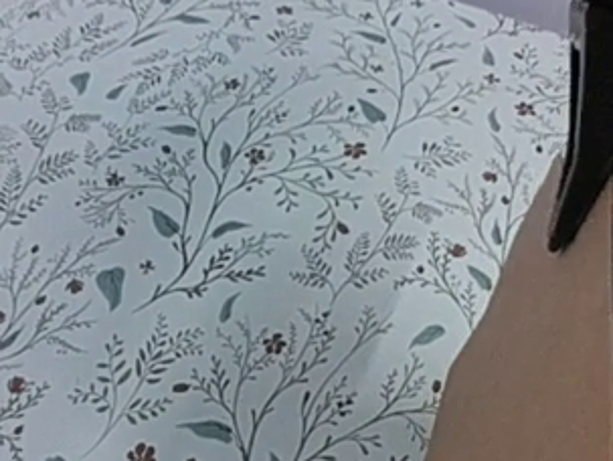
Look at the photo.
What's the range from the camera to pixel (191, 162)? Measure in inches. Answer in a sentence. From the lens, pixel (191, 162) is about 20 inches away.
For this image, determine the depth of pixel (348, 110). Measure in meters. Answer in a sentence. Pixel (348, 110) appears at a camera distance of 0.56 meters.
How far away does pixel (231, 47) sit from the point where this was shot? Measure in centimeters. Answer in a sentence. Pixel (231, 47) appears at a camera distance of 61 centimeters.
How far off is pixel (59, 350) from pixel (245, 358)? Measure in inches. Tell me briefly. Straight-line distance, pixel (245, 358) to pixel (59, 350): 5 inches.
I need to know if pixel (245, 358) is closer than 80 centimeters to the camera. yes
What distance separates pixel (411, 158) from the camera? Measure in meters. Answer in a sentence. The distance between the lens and pixel (411, 158) is 0.52 meters.
